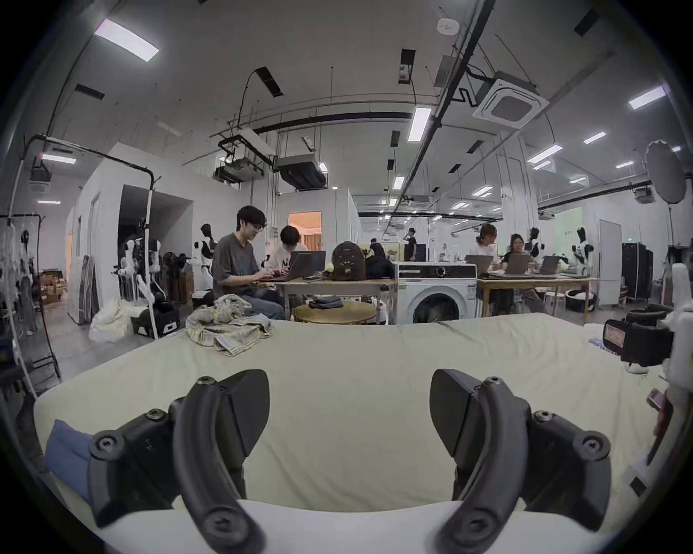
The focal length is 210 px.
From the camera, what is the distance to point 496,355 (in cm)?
52.4

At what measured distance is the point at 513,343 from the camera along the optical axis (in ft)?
1.883

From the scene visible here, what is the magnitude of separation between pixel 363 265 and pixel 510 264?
1.365m

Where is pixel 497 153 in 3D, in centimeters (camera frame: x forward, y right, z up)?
(479.6, 503.0, 415.2)

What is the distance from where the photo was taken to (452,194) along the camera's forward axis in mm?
7424

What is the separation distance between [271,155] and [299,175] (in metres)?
0.960

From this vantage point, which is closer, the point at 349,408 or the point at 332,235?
the point at 349,408

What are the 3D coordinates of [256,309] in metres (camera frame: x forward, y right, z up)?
(1.345, -0.634, -0.223)

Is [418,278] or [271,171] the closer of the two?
[418,278]

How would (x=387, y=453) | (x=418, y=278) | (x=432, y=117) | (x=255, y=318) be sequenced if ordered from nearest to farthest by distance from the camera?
(x=387, y=453) < (x=255, y=318) < (x=418, y=278) < (x=432, y=117)

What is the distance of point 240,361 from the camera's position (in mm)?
544

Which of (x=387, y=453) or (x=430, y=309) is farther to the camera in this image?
(x=430, y=309)

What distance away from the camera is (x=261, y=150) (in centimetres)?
390.9

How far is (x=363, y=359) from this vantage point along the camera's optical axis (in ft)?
1.993

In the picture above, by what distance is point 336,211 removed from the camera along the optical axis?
20.212 ft

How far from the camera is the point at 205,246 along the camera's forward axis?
9.745 feet

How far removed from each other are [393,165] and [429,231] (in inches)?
113.67

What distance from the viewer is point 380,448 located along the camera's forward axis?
26.1cm

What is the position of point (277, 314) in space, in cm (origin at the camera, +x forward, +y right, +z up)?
(138.9, -49.1, -26.1)

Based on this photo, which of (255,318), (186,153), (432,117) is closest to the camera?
(255,318)

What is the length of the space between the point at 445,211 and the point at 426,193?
110.5cm

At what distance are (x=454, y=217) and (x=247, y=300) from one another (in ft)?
26.567

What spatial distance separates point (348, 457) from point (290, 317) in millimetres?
1566
